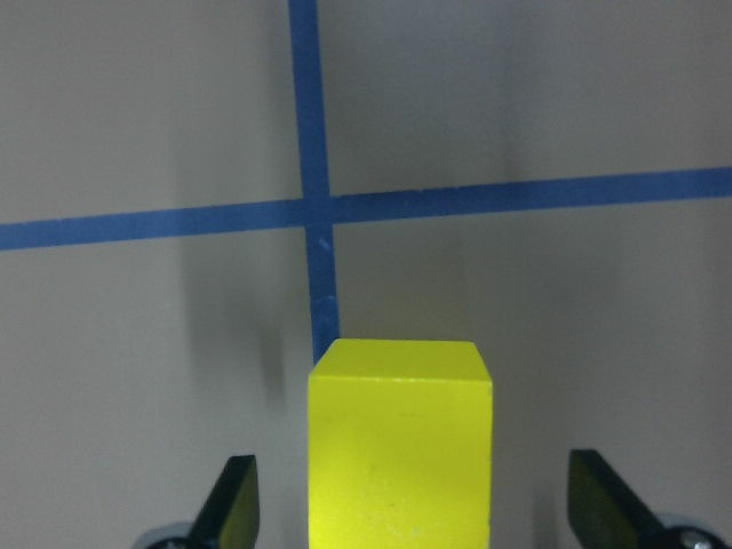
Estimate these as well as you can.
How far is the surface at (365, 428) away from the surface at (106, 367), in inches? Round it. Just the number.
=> 5
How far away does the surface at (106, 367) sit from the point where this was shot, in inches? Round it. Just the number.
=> 8
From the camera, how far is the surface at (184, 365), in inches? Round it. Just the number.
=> 8
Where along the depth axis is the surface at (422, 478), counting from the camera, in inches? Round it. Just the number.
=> 6
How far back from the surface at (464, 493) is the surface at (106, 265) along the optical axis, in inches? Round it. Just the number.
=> 2
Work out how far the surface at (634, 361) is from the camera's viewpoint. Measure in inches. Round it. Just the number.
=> 7
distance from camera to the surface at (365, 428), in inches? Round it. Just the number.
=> 6
